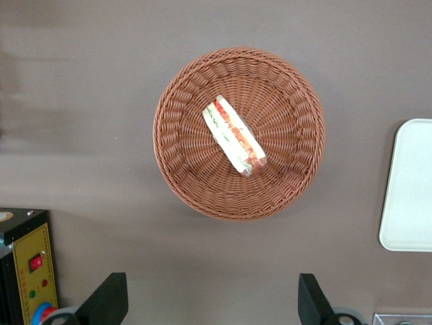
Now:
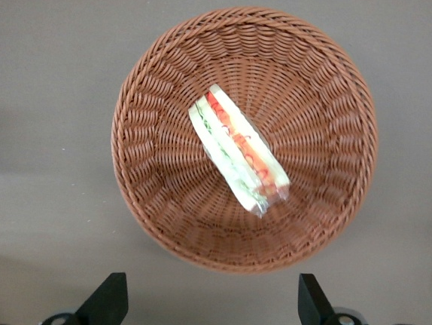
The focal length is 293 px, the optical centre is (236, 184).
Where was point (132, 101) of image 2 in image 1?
[166, 106]
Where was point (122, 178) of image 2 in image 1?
[159, 156]
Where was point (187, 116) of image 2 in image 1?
[201, 115]
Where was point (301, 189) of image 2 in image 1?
[278, 165]
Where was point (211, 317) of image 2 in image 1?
[216, 258]
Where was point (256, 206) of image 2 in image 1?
[245, 170]
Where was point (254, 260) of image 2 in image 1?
[246, 212]
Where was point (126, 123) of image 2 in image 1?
[162, 120]
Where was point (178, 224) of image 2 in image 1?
[195, 188]
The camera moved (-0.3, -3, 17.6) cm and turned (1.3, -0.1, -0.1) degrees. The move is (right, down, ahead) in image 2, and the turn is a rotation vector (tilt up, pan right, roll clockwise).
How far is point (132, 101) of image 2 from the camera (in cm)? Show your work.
Same point in image 1: (166, 106)
Lens distortion: small
Without the rotation = (166, 106) rotated by (-1.3, 0.1, 0.1) degrees = (167, 113)
Disparity in x = 167 − 132 = 35 px
Pixels from centre = 167 − 236 = -69 px
Depth = (focal length × move right − pixels from centre × move ahead) ÷ disparity = (293 × (-0.3) − (-69) × 17.6) ÷ 35 = (-87.9 − (-1214.4)) ÷ 35 = 1126.5 ÷ 35 = 32.2 cm
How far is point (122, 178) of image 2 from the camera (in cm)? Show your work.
Same point in image 1: (159, 156)
Lens distortion: small
Without the rotation = (159, 156) rotated by (-1.3, 0.1, 0.1) degrees = (160, 163)
Disparity in x = 160 − 122 = 38 px
Pixels from centre = 160 − 236 = -76 px
Depth = (focal length × move right − pixels from centre × move ahead) ÷ disparity = (293 × (-0.3) − (-76) × 17.6) ÷ 38 = (-87.9 − (-1337.6)) ÷ 38 = 1249.7 ÷ 38 = 32.9 cm
